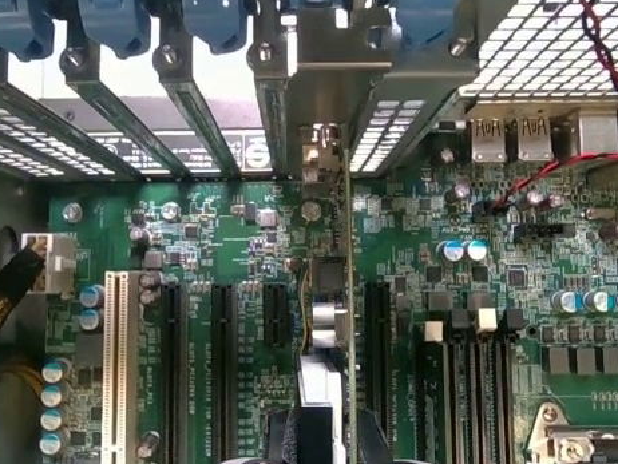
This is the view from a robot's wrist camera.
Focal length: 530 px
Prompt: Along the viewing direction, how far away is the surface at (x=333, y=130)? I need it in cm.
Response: 15.1 centimeters

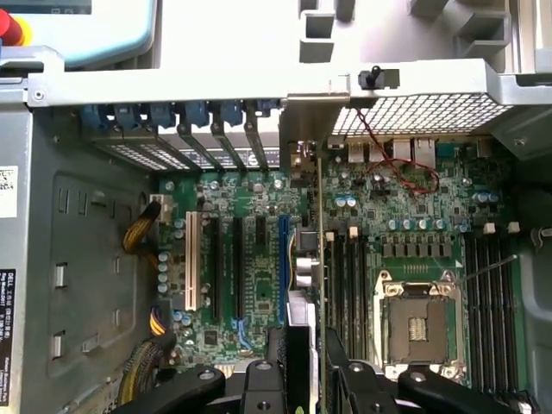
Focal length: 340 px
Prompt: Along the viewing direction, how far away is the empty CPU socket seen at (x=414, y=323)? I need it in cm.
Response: 29.6 centimeters

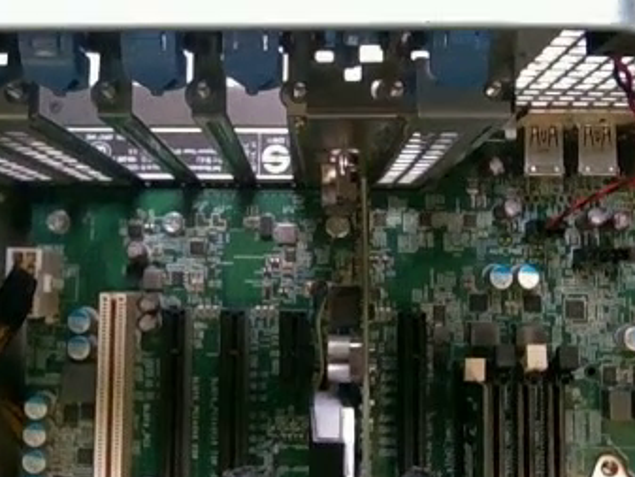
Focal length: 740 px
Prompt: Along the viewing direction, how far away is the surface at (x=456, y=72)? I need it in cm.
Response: 14.8 centimeters

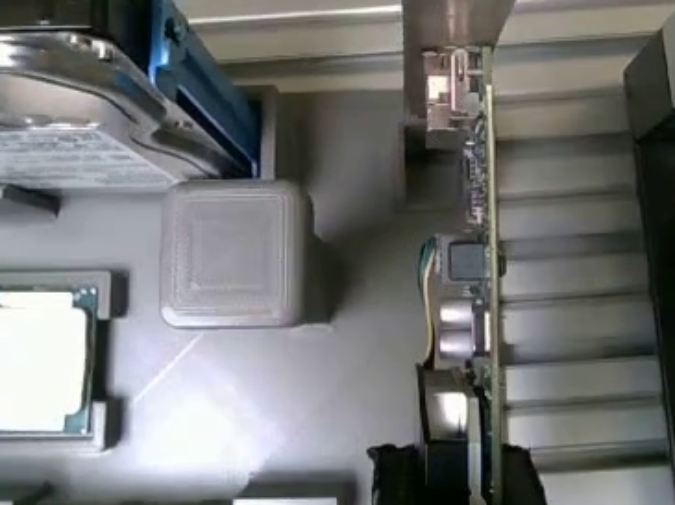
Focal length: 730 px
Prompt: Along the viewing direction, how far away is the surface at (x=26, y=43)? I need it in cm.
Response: 14.2 centimeters

